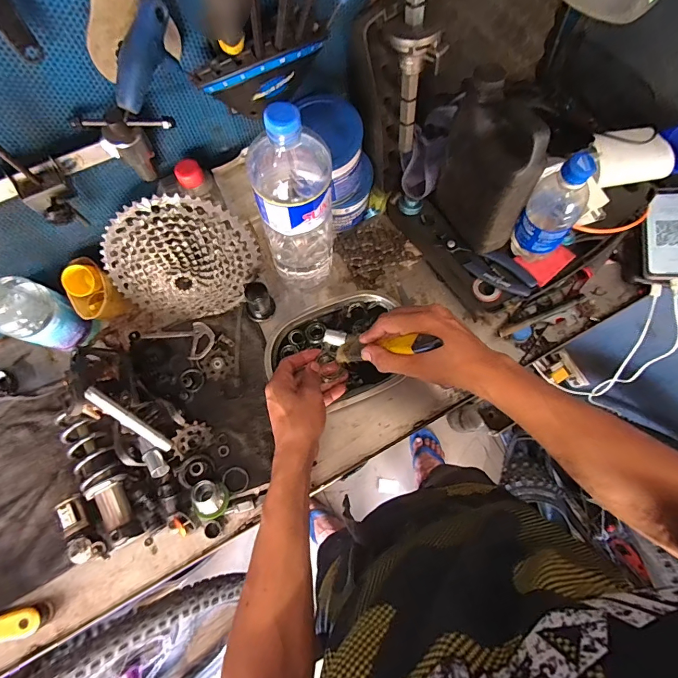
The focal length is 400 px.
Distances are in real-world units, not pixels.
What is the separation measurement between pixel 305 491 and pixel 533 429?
0.800 feet

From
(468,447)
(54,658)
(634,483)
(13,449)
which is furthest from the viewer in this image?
(468,447)

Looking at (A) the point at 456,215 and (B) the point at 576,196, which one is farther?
(A) the point at 456,215

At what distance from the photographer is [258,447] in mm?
571

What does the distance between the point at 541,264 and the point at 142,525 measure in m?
0.653

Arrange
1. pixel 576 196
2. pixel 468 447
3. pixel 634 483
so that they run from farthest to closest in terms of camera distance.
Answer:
1. pixel 468 447
2. pixel 576 196
3. pixel 634 483

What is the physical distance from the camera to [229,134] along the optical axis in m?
0.511

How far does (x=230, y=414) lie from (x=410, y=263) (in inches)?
14.34

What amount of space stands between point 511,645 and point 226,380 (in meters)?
0.463

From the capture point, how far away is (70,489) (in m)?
0.561

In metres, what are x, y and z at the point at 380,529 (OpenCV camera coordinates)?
(0.050, 0.232, 0.490)

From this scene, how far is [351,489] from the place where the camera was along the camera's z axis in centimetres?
135.1

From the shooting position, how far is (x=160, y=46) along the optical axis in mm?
333

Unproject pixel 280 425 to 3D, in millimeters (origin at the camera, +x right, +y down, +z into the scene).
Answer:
(-65, 97, 450)

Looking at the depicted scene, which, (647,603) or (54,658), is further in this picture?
(54,658)

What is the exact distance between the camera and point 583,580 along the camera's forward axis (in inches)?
11.92

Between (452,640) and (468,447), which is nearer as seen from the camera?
(452,640)

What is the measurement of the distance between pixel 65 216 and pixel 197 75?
0.622ft

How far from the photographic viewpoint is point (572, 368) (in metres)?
1.141

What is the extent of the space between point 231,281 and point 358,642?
44.6 cm

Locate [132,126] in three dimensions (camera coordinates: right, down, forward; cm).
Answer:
(-20.3, -21.0, 39.8)

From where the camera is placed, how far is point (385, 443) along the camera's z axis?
0.580 m

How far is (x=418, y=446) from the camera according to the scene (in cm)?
136.1
